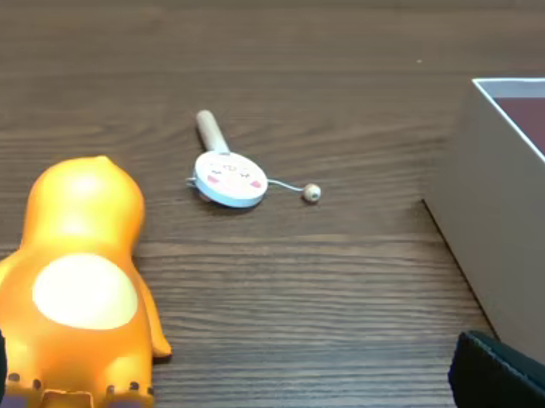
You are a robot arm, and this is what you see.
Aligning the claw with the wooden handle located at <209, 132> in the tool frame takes 0.7 in left and 1.8 in down.
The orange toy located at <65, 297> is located 3.6 in from the end effector's fingertips.
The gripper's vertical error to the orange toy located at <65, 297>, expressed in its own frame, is 1.5 in down.
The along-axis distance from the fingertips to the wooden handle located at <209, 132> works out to 10.0 in.
